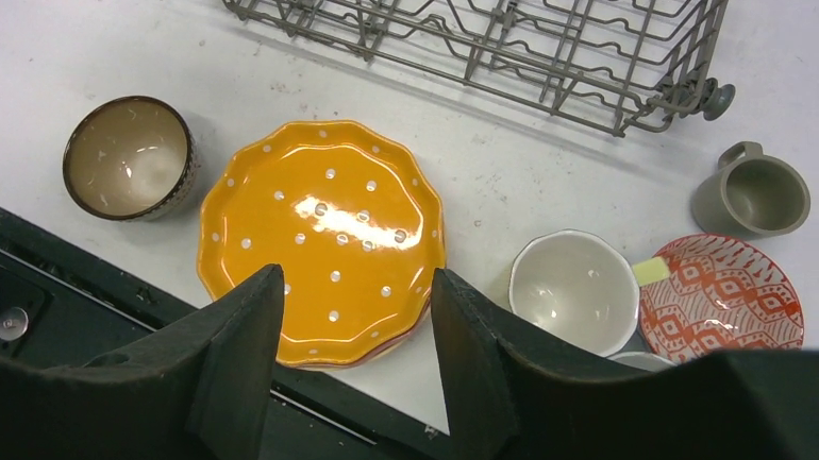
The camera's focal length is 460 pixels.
How far must I translate sideways so my jaws align with the grey mug? Roughly is fine.
Right: 34 cm
How much further along its pointing direction must the tool tip go to reach the level of the orange dotted plate @ (322,207)? Roughly is fine.
About 17 cm
lateral delta fingertips to the orange dotted plate @ (322,207)
Roughly is fine.
Left: 3 cm
How far does the red-and-white patterned bowl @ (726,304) sit to either side of the jaws? Roughly is fine.
Right: 30 cm
